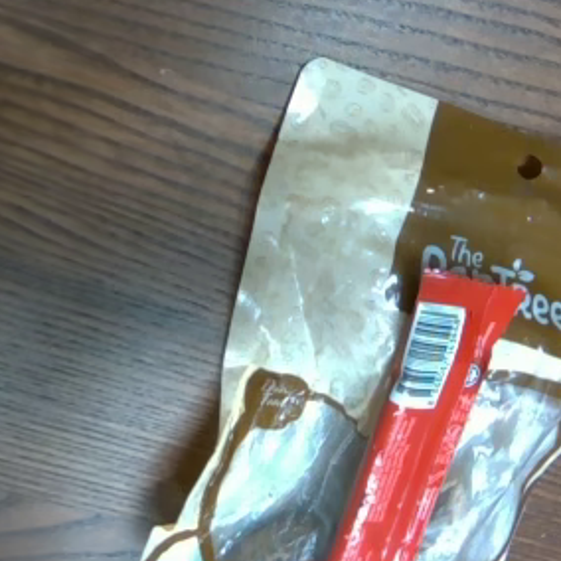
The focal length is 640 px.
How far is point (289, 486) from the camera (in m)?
0.224
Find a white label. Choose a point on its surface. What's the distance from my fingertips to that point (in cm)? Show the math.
Where the fingertips would meet: at (236, 464), depth ≈ 9.5 cm
White label: at (435, 320), depth ≈ 18.4 cm
Forward = object depth - fingertip depth = 18.4 - 9.5 = 8.9 cm
Right of the fingertips ≈ 5.6 cm
Down from the fingertips ≈ -1.0 cm
Straight-line distance = sqrt(forward^2 + right^2 + down^2) = sqrt(8.9^2 + 5.6^2 + (-1.0)^2) = 10.6 cm
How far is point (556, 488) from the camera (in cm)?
25.2
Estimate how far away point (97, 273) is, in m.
0.211
